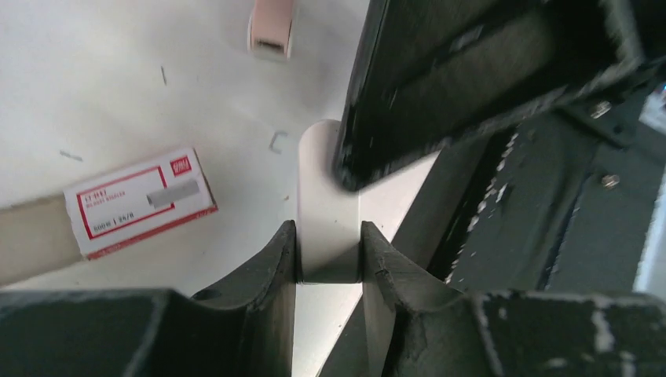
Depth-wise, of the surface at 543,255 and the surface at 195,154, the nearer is the surface at 195,154.
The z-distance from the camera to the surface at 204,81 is 0.21m.
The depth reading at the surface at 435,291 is 0.07m.
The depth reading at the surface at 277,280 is 0.08m.
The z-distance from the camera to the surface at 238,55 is 0.22m.
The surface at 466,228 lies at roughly 0.22m from the camera.
